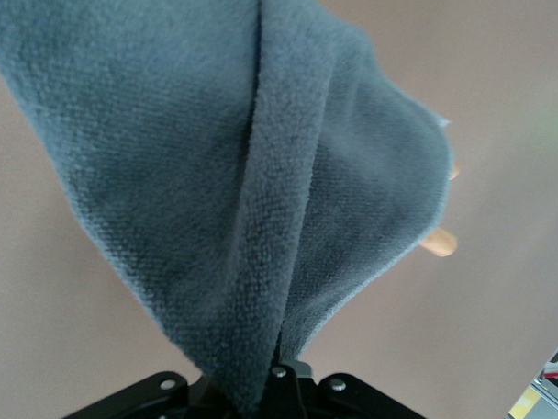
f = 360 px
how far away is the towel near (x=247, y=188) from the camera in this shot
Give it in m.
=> 0.125
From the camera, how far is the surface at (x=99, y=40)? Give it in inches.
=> 4.7
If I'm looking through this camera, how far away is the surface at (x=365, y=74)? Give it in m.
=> 0.179
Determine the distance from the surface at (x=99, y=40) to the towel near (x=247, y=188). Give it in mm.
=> 69
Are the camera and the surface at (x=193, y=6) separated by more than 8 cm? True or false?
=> true
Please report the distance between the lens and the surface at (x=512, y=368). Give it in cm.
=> 52.6
